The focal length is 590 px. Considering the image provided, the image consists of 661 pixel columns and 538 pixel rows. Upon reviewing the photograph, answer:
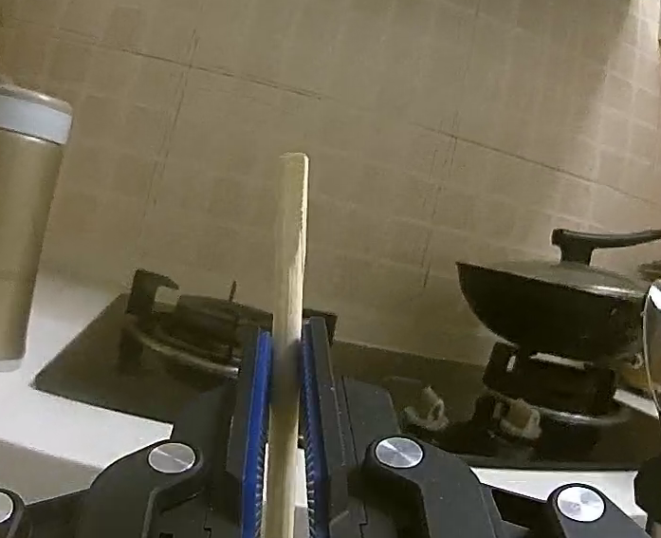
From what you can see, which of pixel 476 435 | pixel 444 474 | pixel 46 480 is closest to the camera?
pixel 444 474

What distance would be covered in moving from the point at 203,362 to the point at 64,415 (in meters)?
0.194

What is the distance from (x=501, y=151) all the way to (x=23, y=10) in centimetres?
83.4

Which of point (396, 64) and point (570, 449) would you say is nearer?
point (570, 449)

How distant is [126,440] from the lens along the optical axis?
1.111ft

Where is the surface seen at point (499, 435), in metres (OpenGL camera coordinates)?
(0.156, -0.155, -0.512)

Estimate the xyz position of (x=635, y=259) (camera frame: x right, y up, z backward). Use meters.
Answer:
(0.594, 0.004, -1.027)

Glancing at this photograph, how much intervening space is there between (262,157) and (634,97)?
746 mm

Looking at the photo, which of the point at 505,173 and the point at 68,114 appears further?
the point at 505,173

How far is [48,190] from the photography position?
38.6 cm

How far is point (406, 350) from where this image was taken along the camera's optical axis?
0.957m

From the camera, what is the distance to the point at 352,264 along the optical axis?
3.035 feet

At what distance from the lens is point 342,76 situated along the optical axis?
2.927 ft

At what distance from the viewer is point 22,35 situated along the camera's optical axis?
2.550 ft

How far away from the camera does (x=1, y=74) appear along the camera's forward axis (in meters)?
0.778

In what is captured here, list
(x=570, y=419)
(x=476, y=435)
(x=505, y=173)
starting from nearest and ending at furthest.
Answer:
(x=476, y=435)
(x=570, y=419)
(x=505, y=173)

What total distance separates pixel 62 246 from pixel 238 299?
28.7 cm

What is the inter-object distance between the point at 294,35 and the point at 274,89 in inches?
3.76

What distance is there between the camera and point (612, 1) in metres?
0.988

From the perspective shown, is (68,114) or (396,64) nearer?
(68,114)

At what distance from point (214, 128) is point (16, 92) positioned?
52.0 centimetres

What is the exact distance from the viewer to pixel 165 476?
0.074 metres

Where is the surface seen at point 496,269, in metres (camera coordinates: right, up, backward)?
(0.193, -0.004, -0.663)
